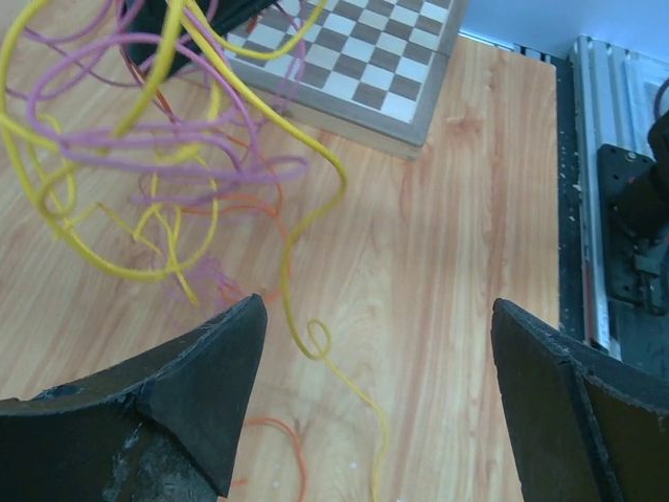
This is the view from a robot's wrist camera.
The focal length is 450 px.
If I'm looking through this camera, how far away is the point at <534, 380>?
The camera is 10.2 cm from the point at <534, 380>.
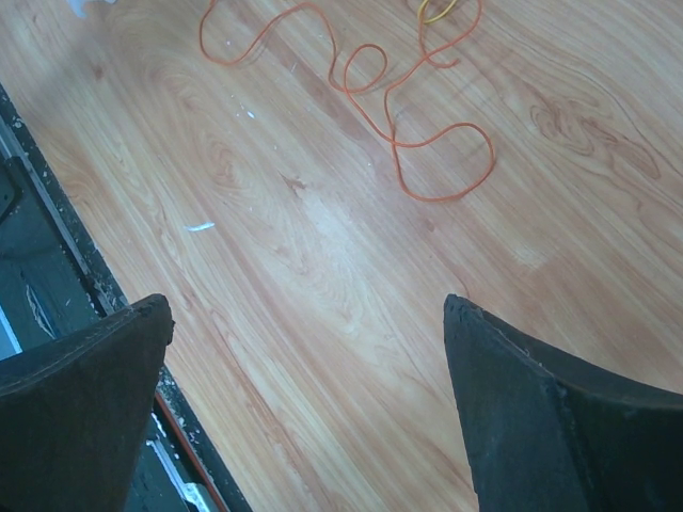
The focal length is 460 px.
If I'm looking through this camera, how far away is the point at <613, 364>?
The camera is 27.8 cm from the point at <613, 364>.
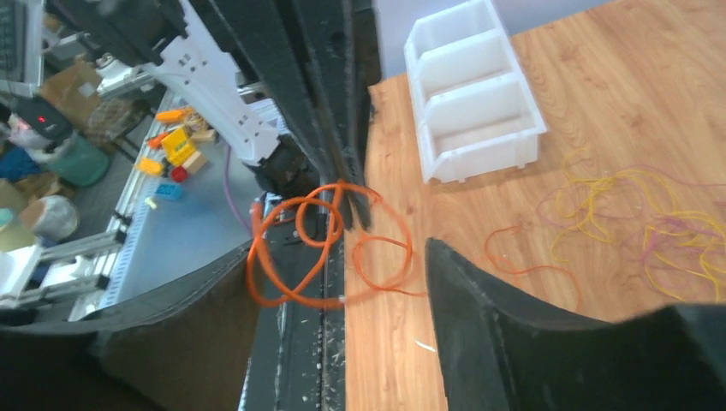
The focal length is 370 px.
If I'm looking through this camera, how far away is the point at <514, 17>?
The camera is 73.0 cm from the point at <514, 17>.
